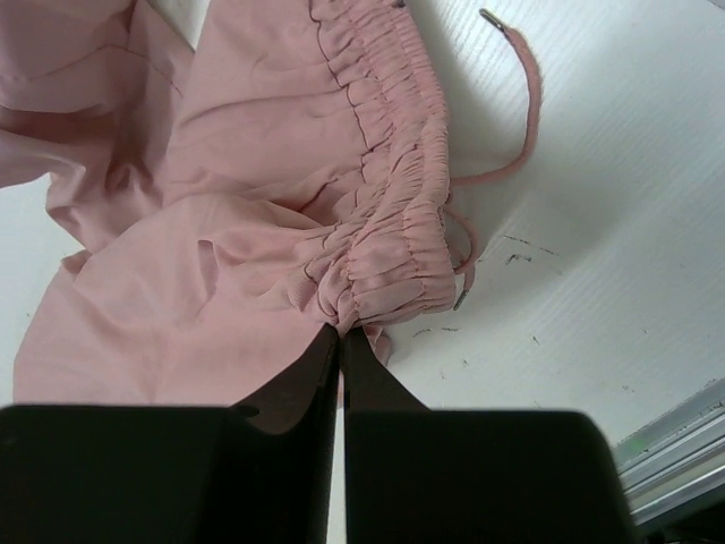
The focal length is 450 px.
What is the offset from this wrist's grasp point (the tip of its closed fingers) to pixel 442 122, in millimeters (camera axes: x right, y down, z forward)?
(42, -87, 51)

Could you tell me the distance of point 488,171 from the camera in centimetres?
25.5

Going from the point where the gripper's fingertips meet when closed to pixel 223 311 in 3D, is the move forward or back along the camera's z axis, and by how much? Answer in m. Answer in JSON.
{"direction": "forward", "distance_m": 0.123}

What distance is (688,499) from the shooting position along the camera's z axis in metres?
0.276

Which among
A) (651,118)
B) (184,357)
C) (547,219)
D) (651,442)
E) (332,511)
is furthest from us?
(184,357)

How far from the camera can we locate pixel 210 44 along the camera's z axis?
0.261 meters

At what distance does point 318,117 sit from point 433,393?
0.208 metres

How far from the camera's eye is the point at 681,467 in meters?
0.270

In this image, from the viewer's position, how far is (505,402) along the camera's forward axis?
0.305 m

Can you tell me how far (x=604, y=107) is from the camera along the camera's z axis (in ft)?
0.722

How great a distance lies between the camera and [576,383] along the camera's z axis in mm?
278

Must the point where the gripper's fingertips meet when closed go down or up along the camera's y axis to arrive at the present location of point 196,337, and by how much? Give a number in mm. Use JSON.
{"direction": "down", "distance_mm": 23}

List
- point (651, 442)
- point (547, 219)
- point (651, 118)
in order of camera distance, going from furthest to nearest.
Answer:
point (651, 442) > point (547, 219) > point (651, 118)

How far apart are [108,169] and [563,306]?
350 mm

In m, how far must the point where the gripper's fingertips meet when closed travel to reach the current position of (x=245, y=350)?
0.143

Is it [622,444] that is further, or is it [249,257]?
[622,444]

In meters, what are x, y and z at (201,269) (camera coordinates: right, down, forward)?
(-0.100, -0.006, 0.273)

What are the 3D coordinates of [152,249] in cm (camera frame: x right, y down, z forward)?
(-14.5, -2.0, 30.3)

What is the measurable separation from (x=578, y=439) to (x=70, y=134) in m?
0.368

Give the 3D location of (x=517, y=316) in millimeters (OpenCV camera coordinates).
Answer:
(97, 24, 279)

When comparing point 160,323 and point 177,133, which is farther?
point 160,323

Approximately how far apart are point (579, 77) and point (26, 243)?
0.568 m

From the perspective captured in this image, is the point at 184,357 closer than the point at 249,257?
No

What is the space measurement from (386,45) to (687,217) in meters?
0.174

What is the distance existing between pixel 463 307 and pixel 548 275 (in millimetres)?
57

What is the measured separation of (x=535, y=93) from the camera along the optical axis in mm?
230

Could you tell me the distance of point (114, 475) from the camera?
0.100ft
